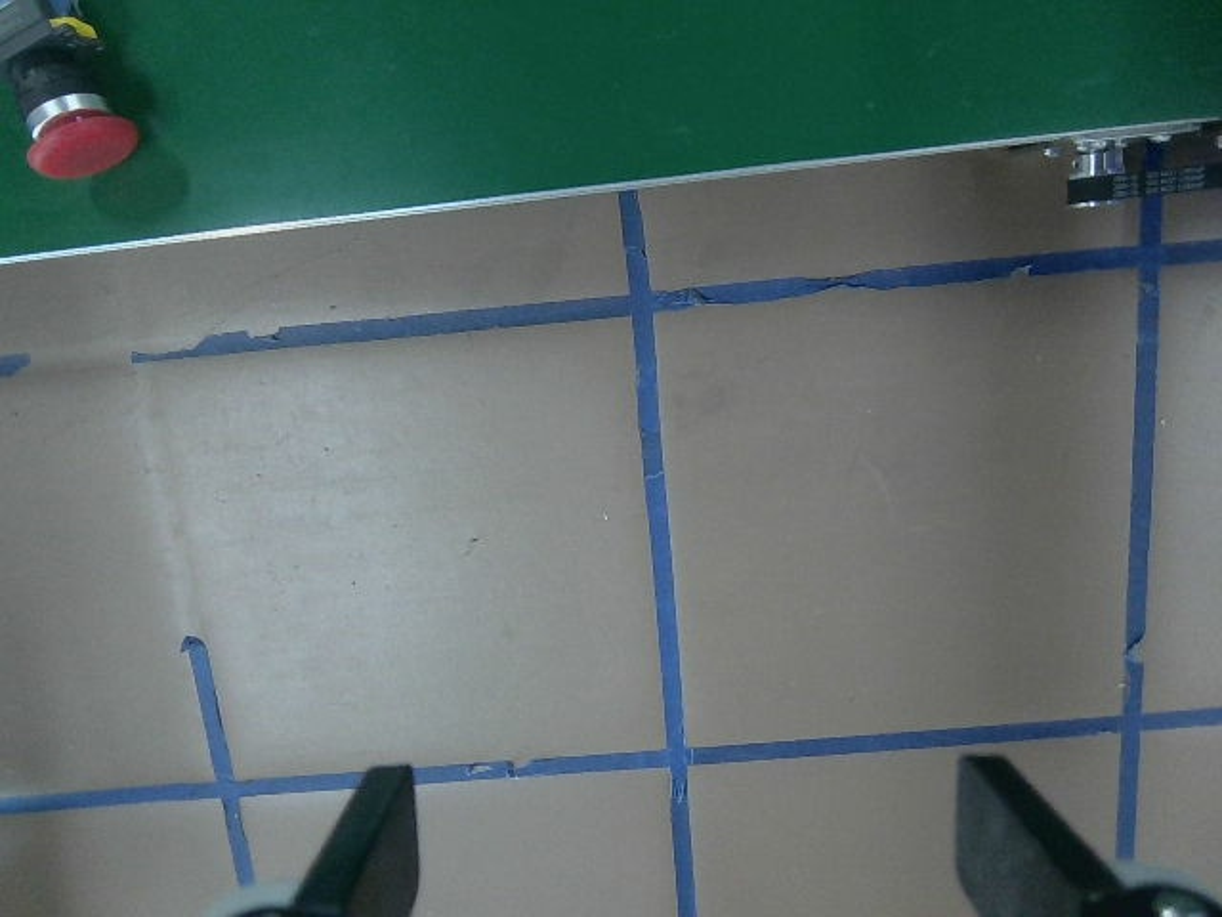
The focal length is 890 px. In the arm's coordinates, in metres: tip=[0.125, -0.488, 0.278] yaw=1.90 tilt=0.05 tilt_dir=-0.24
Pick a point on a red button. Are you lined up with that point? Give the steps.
Red button: at (83, 144)
Where the gripper would land: (656, 486)
Gap right in the picture ~ -0.211 m
Gap up in the picture ~ 0.151 m
Picture right, in the arm's axes = (cos(yaw), sin(yaw)) = (cos(1.90), sin(1.90)) = (-0.323, 0.946)
Picture up, in the arm's axes = (-sin(yaw), cos(yaw)) = (-0.946, -0.323)
Move = gap right * picture right + gap up * picture up = -0.211 * (-0.323, 0.946) + 0.151 * (-0.946, -0.323) = (-0.075, -0.248) m
Target = tip + move = (0.125, -0.488) + (-0.075, -0.248) = (0.050, -0.736) m
Distance to move = sqrt((-0.075)**2 + (-0.248)**2) = 0.259 m
Lined up (within 0.02 m)? 0.259 >= 0.02, so no
